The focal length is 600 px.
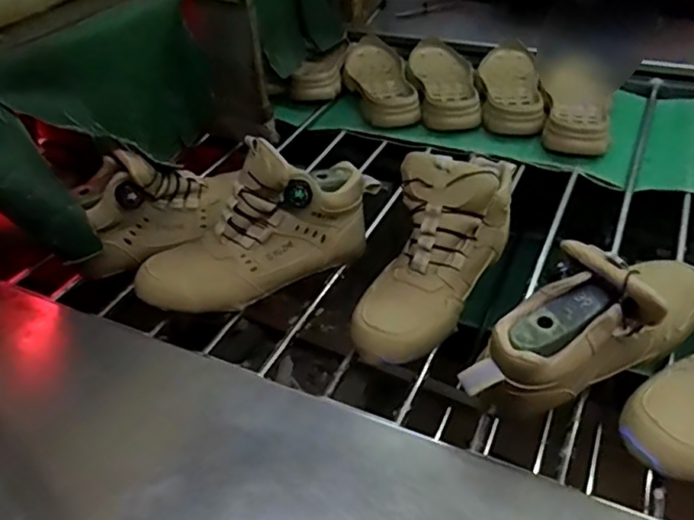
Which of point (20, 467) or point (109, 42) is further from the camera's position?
point (109, 42)

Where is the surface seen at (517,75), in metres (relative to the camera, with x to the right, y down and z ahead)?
(0.285, -0.308, 0.995)

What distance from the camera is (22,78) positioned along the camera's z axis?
0.60m

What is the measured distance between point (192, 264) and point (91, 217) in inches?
4.95

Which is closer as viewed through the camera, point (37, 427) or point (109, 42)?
point (37, 427)

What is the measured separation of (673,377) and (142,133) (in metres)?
0.66

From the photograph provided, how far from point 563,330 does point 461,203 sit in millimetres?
162

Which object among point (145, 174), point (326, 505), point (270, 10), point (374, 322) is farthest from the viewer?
point (270, 10)

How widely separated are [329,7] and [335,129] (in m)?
0.31

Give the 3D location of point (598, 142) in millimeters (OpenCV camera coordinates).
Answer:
(344, -161, 814)

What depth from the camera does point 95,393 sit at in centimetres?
54.7

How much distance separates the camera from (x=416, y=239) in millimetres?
583

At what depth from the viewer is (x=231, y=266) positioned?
24.43 inches

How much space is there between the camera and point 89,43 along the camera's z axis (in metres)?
0.67

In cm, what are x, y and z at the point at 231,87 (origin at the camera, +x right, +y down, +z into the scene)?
(-16.0, -23.9, 82.3)

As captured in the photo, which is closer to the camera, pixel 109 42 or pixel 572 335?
pixel 572 335

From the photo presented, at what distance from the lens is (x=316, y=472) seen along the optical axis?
457mm

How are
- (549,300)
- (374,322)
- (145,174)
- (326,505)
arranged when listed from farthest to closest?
(145,174), (374,322), (549,300), (326,505)

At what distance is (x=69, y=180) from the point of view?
683 millimetres

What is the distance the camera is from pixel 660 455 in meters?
0.44

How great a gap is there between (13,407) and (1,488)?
8.5 cm

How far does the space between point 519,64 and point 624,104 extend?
0.607 feet

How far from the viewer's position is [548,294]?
1.585 feet
